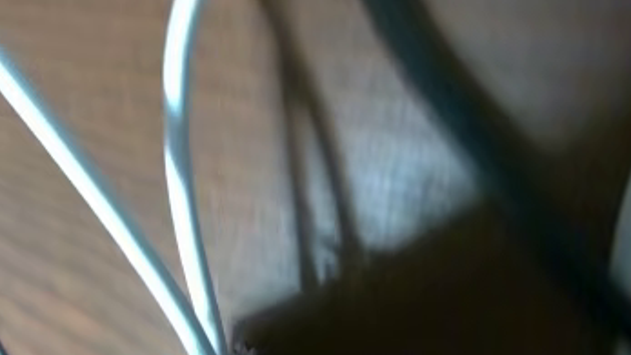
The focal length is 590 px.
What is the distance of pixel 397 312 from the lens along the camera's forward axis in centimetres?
8.1

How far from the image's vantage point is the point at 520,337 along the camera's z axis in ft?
0.244

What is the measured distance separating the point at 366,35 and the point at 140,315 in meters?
0.065

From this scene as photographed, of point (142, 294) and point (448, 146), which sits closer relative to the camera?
point (448, 146)

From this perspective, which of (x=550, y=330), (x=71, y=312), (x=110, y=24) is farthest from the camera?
(x=71, y=312)

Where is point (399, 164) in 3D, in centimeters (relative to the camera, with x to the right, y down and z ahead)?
(1.0, -0.1, 7.7)

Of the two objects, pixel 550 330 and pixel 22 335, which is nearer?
pixel 550 330

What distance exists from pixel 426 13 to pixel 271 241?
0.038m

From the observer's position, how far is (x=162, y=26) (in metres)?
0.089

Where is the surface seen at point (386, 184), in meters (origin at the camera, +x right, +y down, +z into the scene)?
(0.009, 0.001, 0.078)

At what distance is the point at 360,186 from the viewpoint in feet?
0.262

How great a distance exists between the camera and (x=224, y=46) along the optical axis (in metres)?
0.085

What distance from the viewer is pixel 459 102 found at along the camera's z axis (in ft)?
0.236

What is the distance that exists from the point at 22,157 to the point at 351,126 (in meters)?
0.072

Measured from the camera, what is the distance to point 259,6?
8.1cm

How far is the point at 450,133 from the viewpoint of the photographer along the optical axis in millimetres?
73

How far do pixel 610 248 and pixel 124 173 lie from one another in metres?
0.072

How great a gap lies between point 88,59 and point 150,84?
0.015 metres

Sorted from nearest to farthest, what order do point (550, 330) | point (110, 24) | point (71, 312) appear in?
point (550, 330), point (110, 24), point (71, 312)

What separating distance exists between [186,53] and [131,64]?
0.013 metres

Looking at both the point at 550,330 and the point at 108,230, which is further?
the point at 108,230

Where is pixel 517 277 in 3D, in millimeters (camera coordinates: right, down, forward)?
(23, 12, 73)

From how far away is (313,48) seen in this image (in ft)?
0.259
